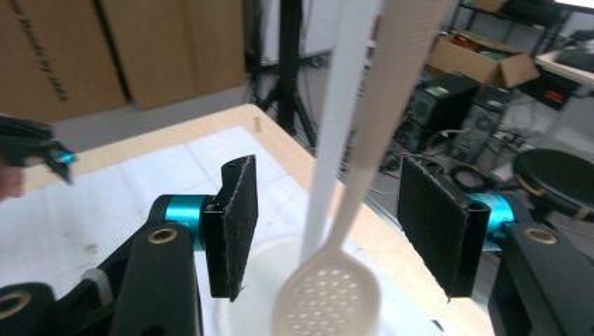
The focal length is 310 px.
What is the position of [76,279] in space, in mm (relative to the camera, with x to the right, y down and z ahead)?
(-297, 151, 407)

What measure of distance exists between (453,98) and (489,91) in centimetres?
24.6

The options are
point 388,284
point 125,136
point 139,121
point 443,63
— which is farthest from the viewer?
point 443,63

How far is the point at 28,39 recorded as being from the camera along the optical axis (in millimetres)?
1430

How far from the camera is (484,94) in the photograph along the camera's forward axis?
1.563m

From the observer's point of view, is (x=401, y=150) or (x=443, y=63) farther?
(x=443, y=63)

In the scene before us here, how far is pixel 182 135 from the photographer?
2.215 feet

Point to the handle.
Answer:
(391,90)

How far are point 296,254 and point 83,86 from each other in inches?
70.35

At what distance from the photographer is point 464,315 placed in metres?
0.406

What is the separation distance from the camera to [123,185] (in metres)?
0.540

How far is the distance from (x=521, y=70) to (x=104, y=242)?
267.2cm

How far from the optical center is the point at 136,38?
5.238ft

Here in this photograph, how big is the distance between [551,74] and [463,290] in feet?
9.468

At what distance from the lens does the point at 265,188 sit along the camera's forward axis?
0.554 m

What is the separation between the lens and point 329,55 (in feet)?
8.739

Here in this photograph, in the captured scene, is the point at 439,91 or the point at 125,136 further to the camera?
the point at 125,136

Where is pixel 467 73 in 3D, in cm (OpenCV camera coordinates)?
(123.7, -68.3, 219.5)
